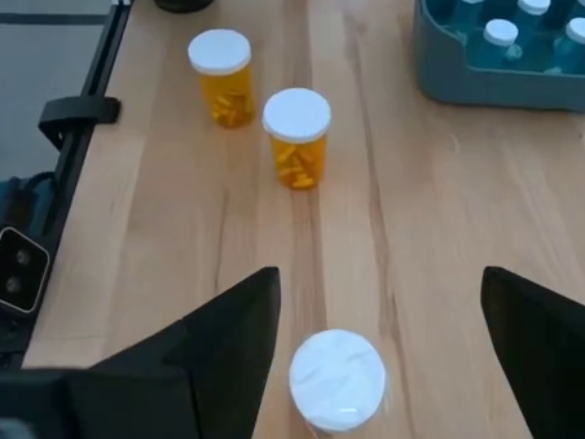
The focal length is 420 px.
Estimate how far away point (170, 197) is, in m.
0.316
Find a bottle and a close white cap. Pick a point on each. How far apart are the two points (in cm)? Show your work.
Bottle: pixel (584, 31), depth ≈ 34.5 cm
Close white cap: pixel (218, 47), depth ≈ 30.7 cm
Offset across the image ≈ 29.5 cm
Depth offset = 34.5 - 30.7 = 3.8 cm
Straight-line distance = sqrt(offset across the image^2 + depth offset^2) = sqrt(29.5^2 + 3.8^2) = 29.7 cm
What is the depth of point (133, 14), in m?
0.427
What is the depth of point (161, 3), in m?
0.422
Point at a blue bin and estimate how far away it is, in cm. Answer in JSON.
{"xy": [457, 83], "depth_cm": 34.9}
